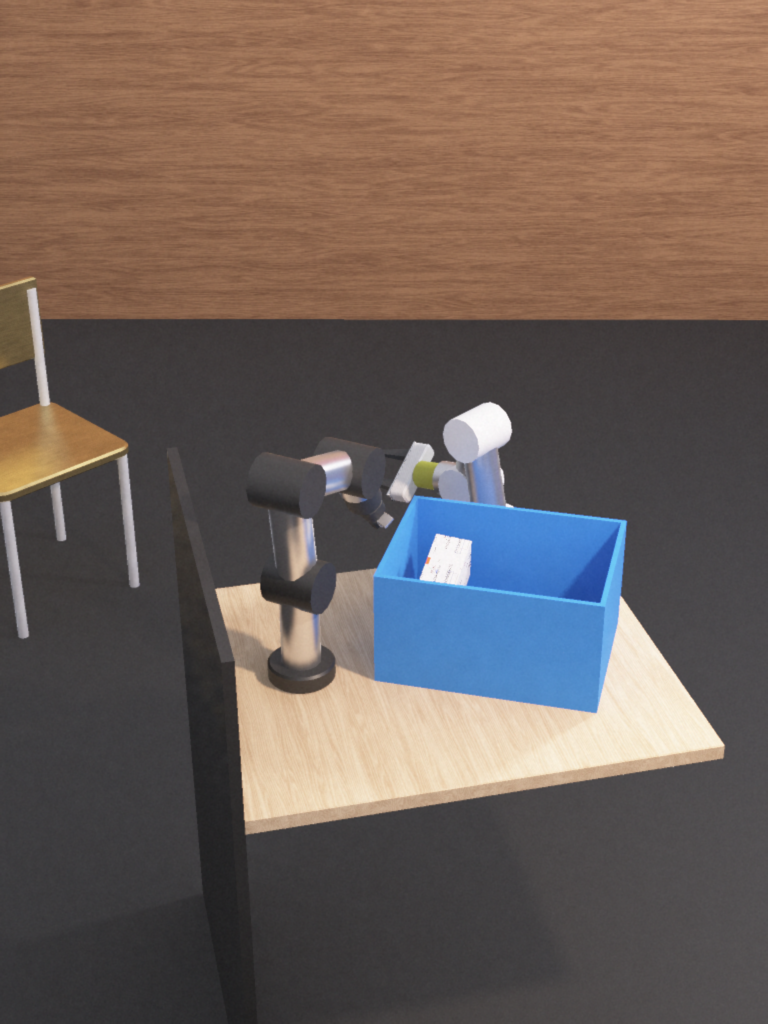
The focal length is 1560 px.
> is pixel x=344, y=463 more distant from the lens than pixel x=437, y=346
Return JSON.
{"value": false}
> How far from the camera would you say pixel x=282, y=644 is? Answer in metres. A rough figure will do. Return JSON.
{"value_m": 2.8}
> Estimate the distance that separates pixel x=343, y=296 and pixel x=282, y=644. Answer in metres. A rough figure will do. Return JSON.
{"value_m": 3.7}
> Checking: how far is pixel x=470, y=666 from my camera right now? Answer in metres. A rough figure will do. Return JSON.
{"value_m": 2.7}
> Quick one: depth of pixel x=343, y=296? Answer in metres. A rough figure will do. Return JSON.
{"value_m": 6.3}
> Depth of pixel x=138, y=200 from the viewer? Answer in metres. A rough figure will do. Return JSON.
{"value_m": 6.1}
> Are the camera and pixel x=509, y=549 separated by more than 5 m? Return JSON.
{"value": false}
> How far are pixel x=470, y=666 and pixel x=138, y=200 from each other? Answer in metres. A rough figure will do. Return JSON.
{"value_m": 3.9}
